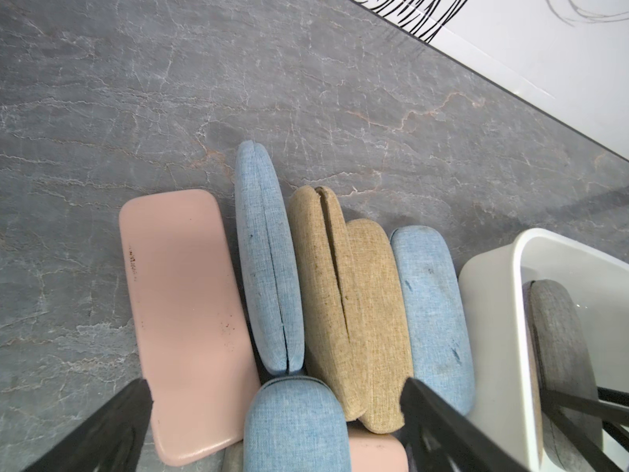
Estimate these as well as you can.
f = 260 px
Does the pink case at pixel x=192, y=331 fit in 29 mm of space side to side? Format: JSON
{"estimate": false}

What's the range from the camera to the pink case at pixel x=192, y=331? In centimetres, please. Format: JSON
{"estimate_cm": 17.3}

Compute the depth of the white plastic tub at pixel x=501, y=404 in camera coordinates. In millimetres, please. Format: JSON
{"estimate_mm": 211}

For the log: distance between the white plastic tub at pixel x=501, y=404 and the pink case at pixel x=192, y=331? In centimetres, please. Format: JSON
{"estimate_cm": 24.8}

